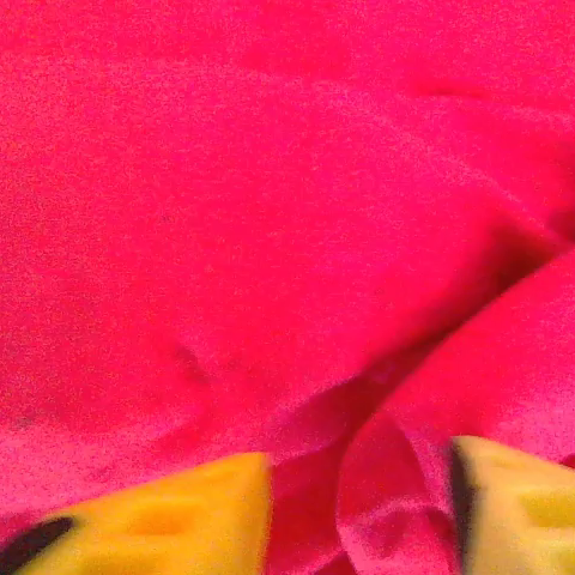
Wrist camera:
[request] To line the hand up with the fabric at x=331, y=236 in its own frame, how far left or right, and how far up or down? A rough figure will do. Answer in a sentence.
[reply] The sideways and vertical offset from the gripper's axis to the fabric at x=331, y=236 is 0.01 meters left and 0.03 meters up.
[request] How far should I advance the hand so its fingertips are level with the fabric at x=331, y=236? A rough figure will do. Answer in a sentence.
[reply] The axial distance from the jaws to the fabric at x=331, y=236 is 0.04 meters.
